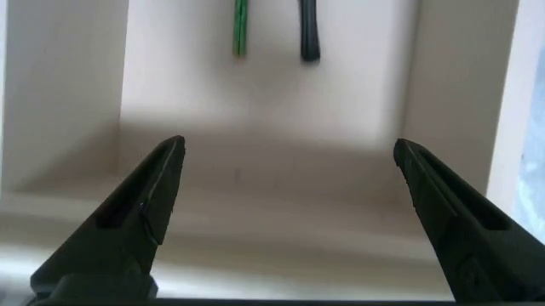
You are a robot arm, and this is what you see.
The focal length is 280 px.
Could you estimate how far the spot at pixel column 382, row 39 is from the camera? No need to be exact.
approximately 12 in
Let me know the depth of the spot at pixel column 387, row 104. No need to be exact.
approximately 13 in
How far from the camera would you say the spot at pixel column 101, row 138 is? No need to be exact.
approximately 12 in
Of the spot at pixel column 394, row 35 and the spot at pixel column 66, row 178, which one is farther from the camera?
the spot at pixel column 394, row 35
